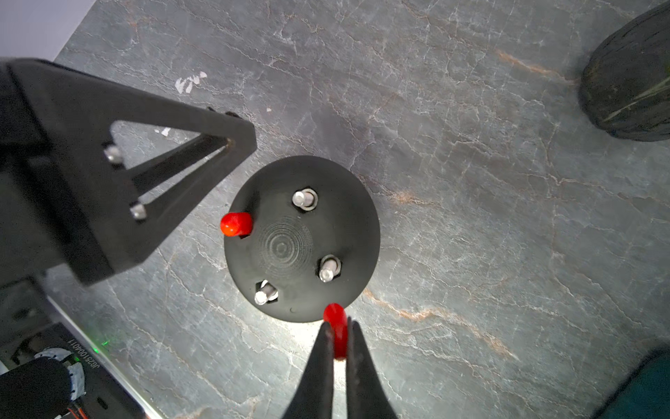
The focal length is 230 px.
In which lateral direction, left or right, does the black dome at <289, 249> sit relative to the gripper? left
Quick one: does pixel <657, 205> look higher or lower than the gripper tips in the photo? higher
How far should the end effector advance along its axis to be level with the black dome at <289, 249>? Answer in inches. 1.8
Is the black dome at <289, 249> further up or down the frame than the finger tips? up
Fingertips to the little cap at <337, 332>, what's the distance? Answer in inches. 0.3
